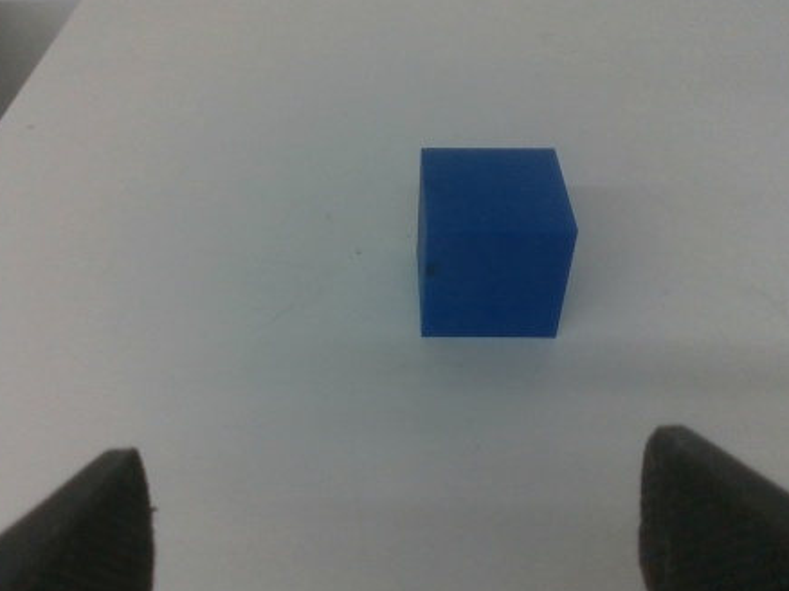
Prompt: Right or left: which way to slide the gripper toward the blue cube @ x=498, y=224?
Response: Right for the blue cube @ x=498, y=224.

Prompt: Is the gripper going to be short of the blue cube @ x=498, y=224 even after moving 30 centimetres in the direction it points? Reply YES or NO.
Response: NO

